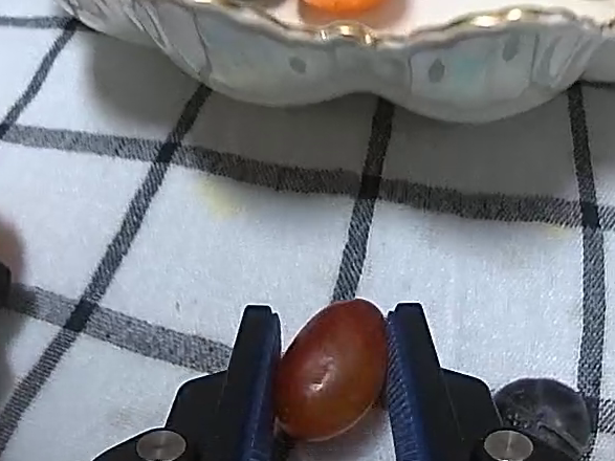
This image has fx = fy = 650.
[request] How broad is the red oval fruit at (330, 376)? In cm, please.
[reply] I'd put it at 1.9 centimeters.
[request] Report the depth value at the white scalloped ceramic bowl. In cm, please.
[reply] The depth is 11.1 centimeters.
